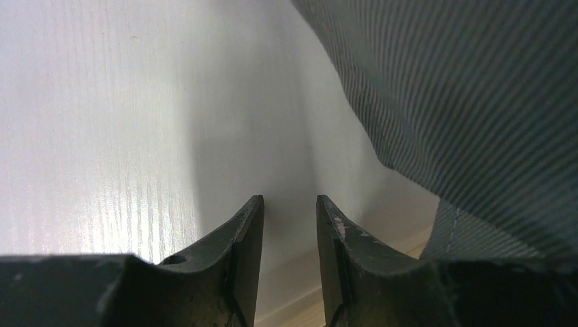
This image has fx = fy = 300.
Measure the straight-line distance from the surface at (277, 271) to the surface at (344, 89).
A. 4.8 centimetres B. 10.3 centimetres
B

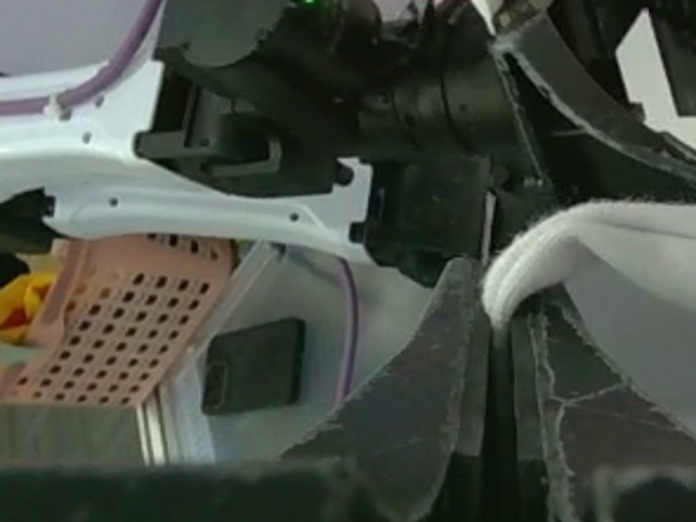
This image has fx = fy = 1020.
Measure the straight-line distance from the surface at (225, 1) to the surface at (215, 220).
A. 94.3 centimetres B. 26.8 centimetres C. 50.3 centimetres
B

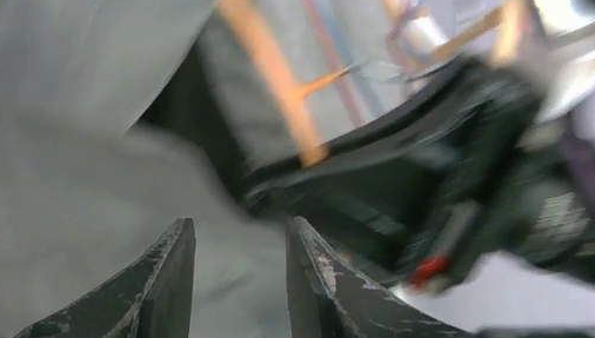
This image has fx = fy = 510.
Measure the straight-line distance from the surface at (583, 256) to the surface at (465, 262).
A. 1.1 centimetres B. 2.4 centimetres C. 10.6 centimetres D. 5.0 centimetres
D

